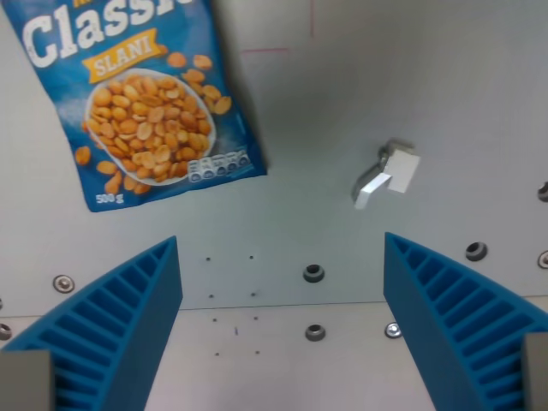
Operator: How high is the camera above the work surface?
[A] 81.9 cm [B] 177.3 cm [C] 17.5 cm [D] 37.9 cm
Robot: D
